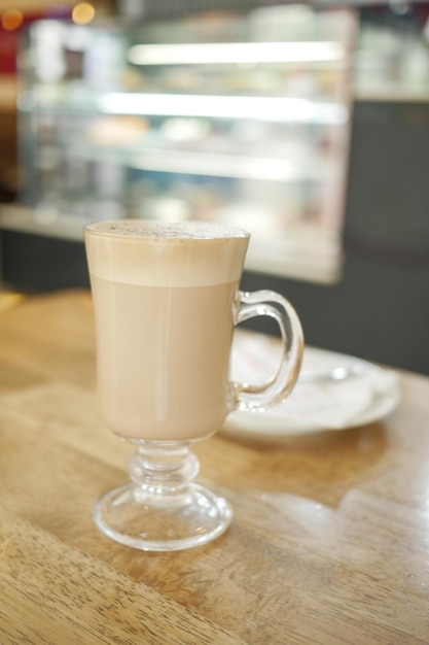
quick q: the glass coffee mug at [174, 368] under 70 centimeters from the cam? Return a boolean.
True
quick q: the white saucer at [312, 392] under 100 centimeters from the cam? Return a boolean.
True
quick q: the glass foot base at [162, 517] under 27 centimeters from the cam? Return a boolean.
False
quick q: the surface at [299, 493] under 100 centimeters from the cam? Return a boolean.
True
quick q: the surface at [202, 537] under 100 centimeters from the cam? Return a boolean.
True
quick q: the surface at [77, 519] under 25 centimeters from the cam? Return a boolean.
False
